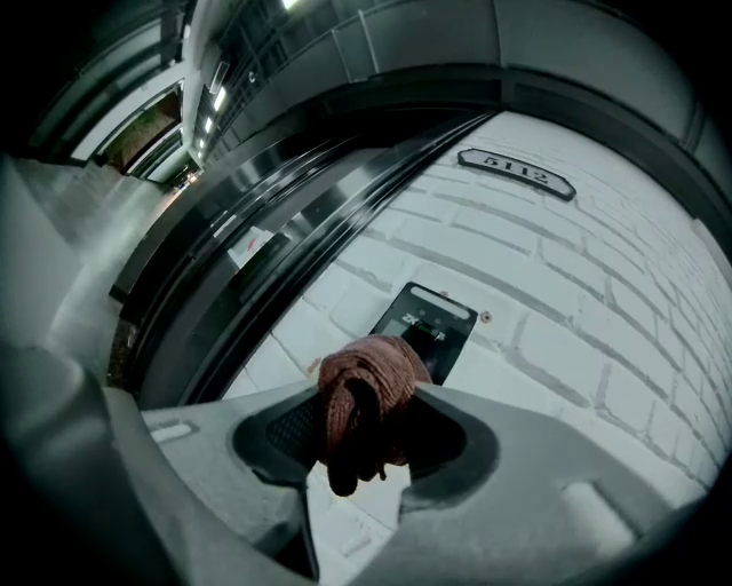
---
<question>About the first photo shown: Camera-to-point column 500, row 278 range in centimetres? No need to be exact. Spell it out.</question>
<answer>sixteen centimetres</answer>
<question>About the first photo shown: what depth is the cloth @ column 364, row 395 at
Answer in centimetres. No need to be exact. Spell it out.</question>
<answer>seven centimetres</answer>
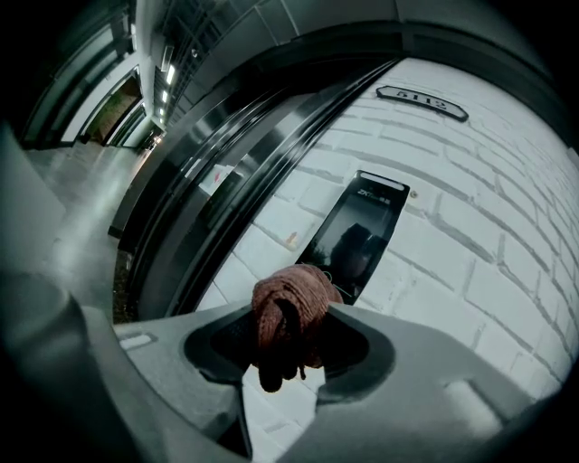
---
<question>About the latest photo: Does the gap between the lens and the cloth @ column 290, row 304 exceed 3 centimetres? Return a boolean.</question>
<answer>true</answer>
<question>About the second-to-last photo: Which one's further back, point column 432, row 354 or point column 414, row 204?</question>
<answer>point column 414, row 204</answer>
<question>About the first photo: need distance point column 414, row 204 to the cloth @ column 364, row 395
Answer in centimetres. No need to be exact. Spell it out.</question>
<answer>twenty-eight centimetres</answer>
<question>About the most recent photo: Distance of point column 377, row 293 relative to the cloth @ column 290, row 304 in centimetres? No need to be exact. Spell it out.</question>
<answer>eleven centimetres</answer>
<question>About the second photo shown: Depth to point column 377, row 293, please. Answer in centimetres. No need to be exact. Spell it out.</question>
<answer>thirteen centimetres</answer>
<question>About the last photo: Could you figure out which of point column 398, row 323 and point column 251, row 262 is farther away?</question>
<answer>point column 251, row 262</answer>
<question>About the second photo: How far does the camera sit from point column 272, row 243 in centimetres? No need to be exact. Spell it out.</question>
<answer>twenty centimetres</answer>
